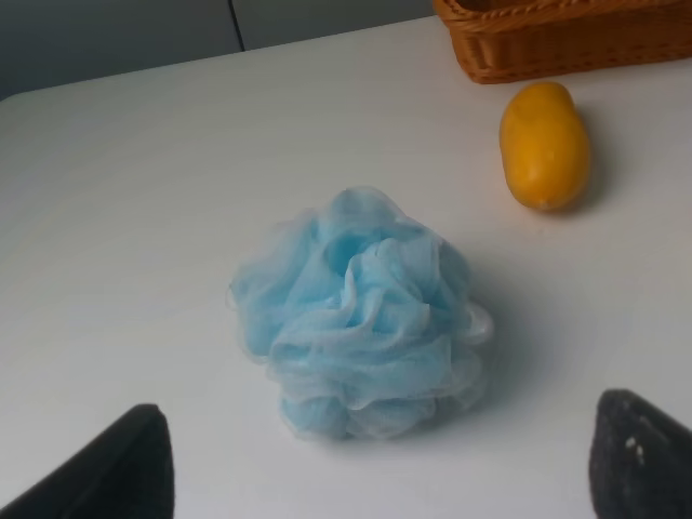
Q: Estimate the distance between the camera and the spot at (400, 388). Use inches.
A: The spot at (400, 388) sits about 13.2 in away.
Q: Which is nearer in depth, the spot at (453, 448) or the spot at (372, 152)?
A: The spot at (453, 448) is in front.
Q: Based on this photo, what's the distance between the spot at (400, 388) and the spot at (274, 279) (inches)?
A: Best guess: 3.6 in.
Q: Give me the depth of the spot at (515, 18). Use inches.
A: The depth is 19.7 in.
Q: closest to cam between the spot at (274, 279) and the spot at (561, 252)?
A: The closer one is the spot at (274, 279).
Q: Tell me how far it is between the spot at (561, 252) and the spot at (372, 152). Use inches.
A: Looks like 7.0 in.
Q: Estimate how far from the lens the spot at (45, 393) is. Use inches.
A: About 17.5 in.
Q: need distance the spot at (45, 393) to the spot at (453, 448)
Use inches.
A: I get 10.7 in.
